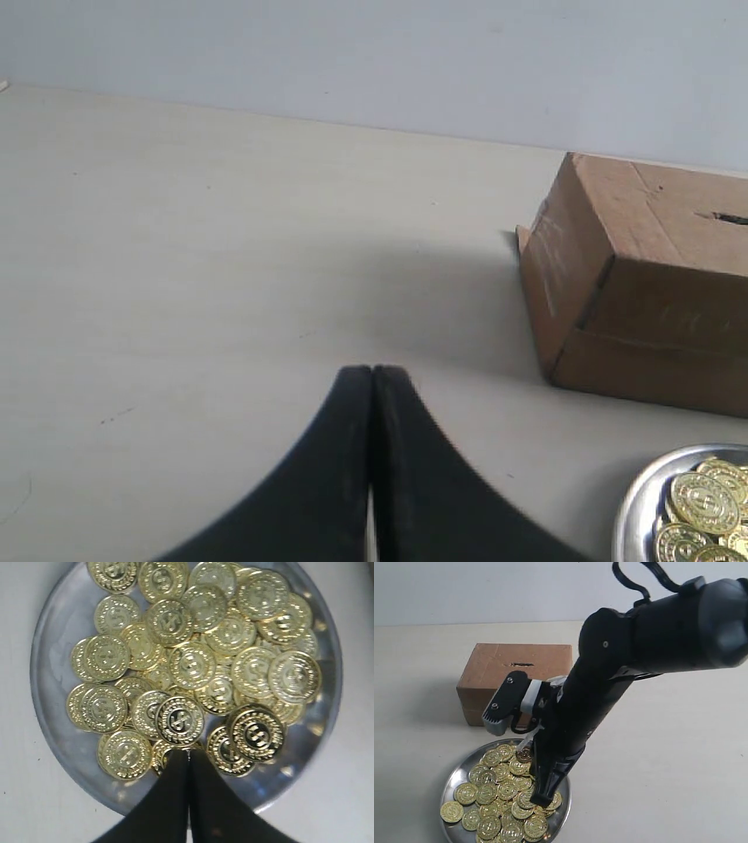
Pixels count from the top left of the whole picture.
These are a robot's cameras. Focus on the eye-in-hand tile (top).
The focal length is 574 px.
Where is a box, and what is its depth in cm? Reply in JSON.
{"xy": [654, 306], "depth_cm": 32.4}
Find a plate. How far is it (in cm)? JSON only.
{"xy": [638, 503], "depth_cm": 29.4}
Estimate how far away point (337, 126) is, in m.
0.662
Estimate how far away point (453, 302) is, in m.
0.427
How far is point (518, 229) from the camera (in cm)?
51.2
